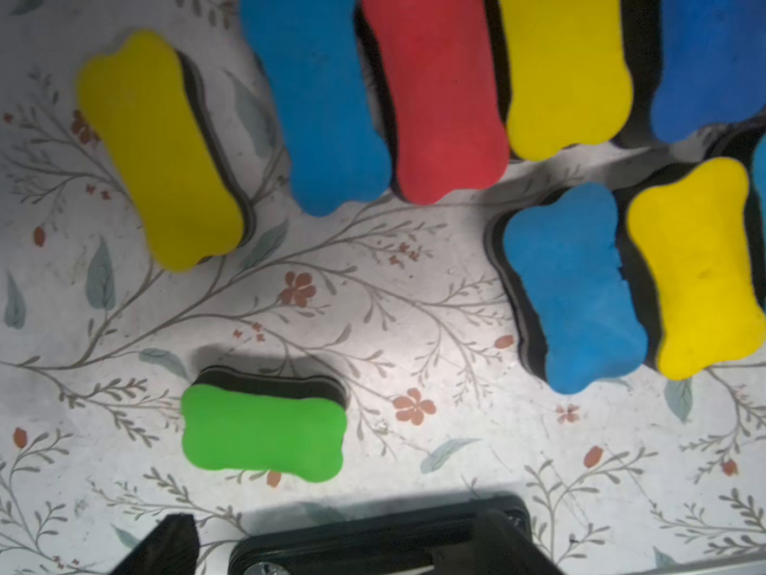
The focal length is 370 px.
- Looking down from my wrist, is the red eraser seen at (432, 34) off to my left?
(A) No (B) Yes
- A
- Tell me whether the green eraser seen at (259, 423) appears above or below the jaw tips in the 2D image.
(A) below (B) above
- B
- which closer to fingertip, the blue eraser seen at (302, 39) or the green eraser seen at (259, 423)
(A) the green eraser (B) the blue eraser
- A
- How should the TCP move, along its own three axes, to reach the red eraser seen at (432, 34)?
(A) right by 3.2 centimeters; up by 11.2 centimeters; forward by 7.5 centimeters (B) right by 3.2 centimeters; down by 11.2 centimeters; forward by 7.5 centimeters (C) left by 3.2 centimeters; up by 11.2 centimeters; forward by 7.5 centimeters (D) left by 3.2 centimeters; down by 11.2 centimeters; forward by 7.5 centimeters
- A
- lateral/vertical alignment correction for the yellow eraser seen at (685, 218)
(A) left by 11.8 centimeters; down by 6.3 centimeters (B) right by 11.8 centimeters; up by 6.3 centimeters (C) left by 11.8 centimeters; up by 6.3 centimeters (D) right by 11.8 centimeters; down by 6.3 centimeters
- B
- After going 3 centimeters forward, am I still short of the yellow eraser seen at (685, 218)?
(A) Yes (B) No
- A
